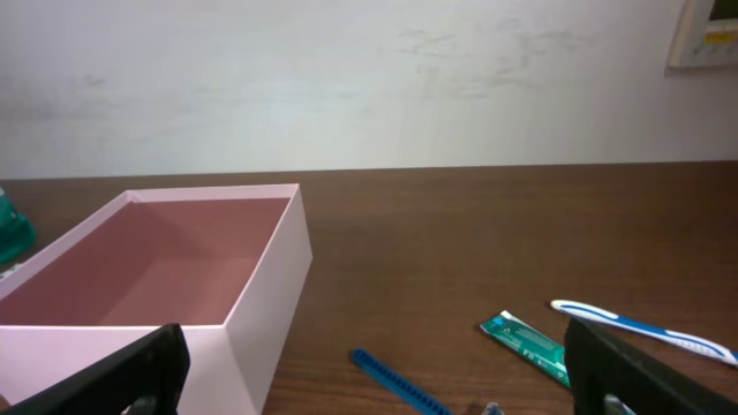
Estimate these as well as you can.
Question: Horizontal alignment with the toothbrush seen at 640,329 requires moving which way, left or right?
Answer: right

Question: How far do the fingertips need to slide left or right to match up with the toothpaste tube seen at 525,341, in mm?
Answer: 122 mm to the right

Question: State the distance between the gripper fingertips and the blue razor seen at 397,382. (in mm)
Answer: 200 mm

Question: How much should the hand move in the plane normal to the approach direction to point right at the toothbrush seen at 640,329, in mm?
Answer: 216 mm to the right / 139 mm down

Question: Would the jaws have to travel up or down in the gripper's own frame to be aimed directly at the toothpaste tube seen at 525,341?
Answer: down

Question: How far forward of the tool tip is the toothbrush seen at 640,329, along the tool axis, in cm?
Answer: 15.6 cm

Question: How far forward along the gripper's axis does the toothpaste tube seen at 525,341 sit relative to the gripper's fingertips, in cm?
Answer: 14.6 cm

